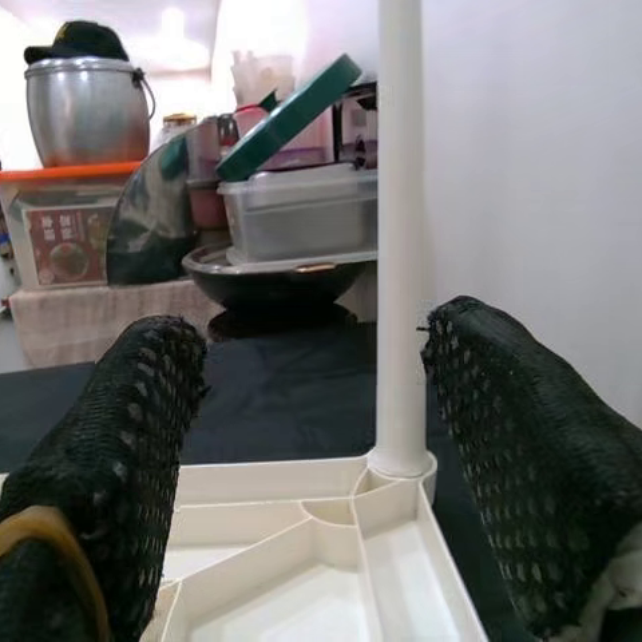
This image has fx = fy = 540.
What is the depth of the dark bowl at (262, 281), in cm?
88.9
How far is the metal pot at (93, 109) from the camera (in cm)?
111.2
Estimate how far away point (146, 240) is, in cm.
111.8
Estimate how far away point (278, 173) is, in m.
0.794
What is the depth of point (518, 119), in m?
0.494
